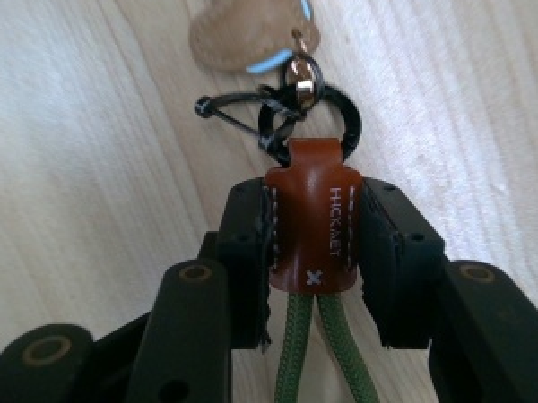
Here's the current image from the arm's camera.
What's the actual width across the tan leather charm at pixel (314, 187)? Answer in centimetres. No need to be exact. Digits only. 2
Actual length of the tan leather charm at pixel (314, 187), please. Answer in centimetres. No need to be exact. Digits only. 3
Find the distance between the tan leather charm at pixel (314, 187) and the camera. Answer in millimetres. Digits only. 83
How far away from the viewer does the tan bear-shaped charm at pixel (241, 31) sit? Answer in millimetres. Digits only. 112
